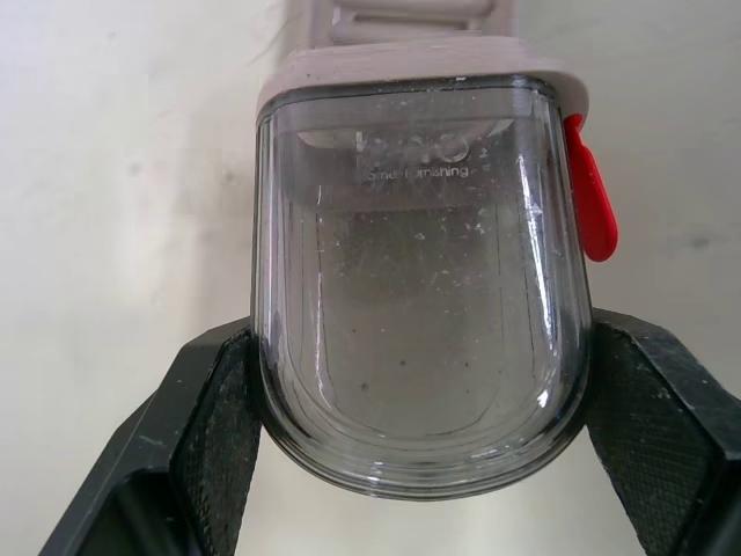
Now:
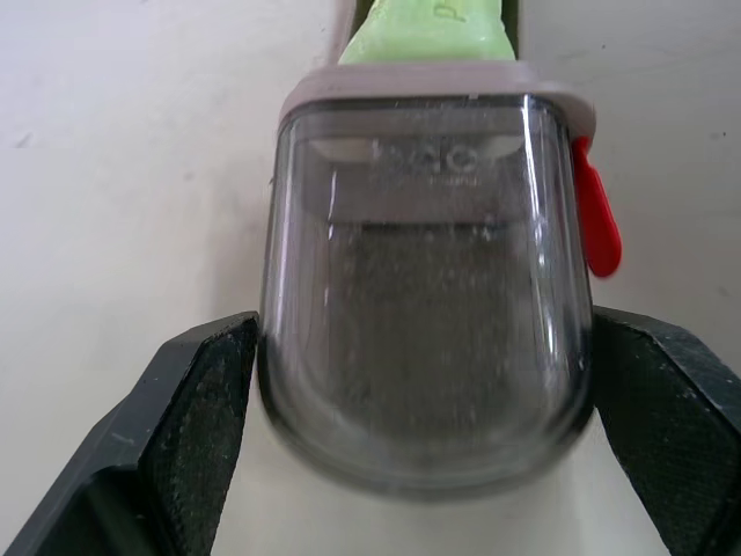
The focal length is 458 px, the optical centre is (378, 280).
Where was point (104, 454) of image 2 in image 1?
on the gripper
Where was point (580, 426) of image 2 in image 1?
on the gripper
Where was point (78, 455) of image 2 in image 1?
on the gripper
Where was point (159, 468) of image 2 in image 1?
on the gripper
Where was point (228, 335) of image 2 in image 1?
on the gripper
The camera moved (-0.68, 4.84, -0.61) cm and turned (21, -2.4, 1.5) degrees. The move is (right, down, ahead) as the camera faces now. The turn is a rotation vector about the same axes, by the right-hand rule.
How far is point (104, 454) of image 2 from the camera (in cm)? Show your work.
In image 1: it moves with the camera, so can't triangulate
Depth by eye ≈ 5.6 cm
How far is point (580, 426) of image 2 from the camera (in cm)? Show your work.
In image 1: it moves with the camera, so can't triangulate
Depth by eye ≈ 8.1 cm
